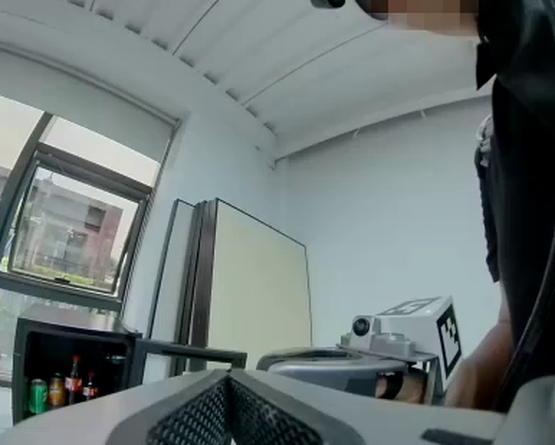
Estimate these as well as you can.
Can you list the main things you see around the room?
Window, mini fridge, drinks, leaning boards, camera device, person

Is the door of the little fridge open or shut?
The little fridge's door is open.

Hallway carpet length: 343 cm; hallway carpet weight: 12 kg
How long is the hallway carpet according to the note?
The hallway carpet is 343 cm long.

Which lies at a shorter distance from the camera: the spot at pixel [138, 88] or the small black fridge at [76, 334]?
small black fridge at [76, 334]

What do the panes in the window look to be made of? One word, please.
Glass

